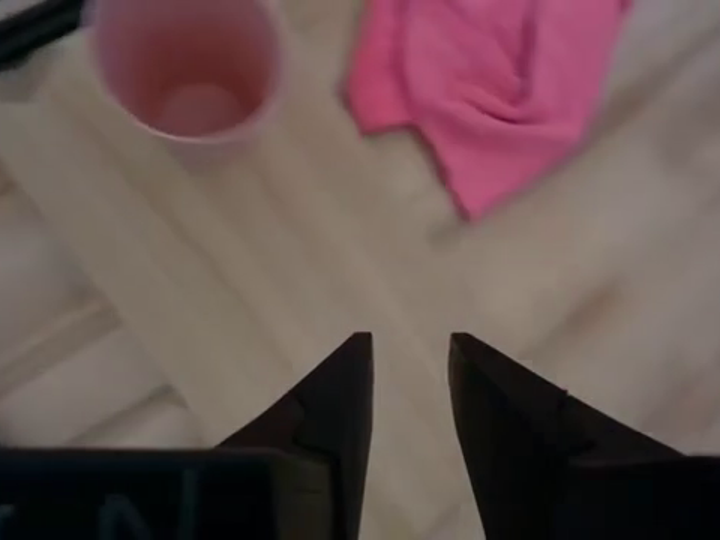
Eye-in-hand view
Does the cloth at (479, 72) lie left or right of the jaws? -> Confirmed: right.
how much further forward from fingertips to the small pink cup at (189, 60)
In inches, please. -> 8.0 in in the pointing direction.
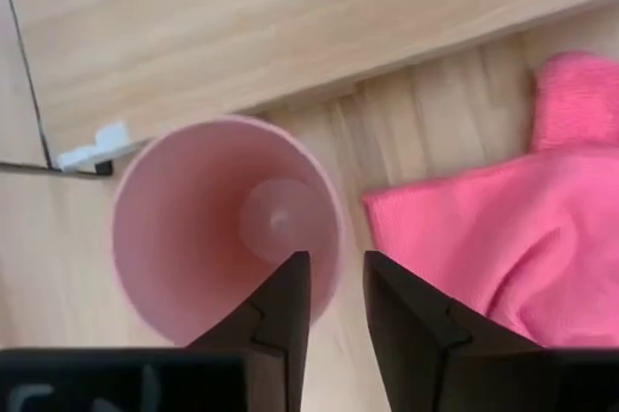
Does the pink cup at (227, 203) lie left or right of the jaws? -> Confirmed: left.
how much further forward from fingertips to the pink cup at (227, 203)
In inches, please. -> 3.8 in in the pointing direction.
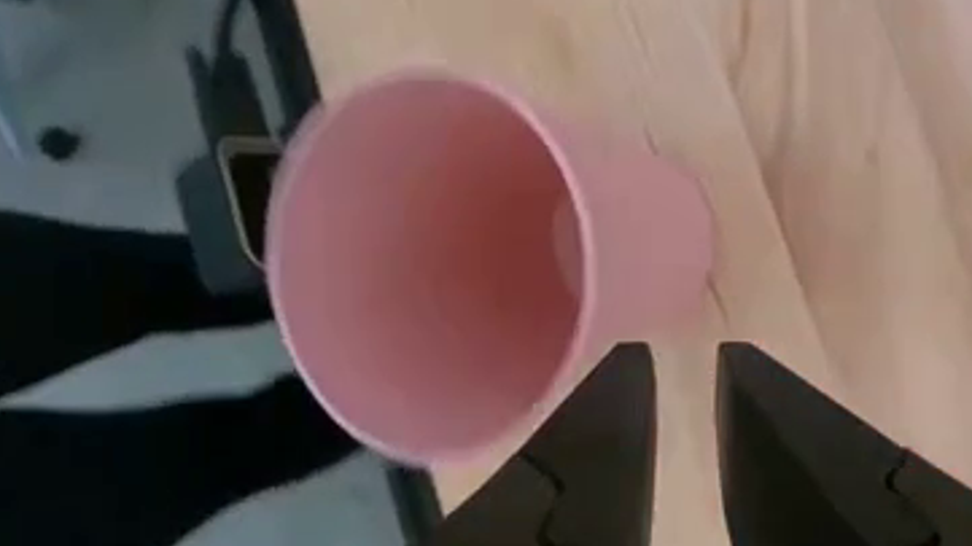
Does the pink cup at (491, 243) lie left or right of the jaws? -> Confirmed: left.
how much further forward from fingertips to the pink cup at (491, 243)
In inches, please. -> 5.5 in in the pointing direction.
